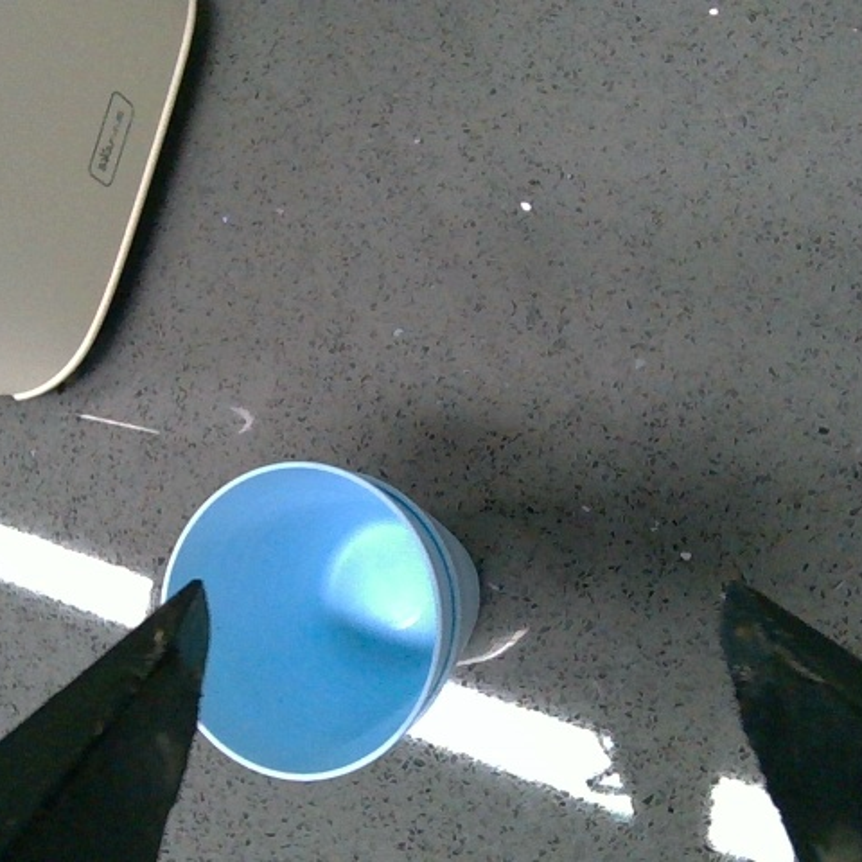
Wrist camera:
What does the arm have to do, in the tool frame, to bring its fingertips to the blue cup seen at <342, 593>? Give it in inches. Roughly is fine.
left by 1 in, then down by 4 in, then forward by 5 in
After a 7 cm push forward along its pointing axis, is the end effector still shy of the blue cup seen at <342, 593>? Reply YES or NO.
YES
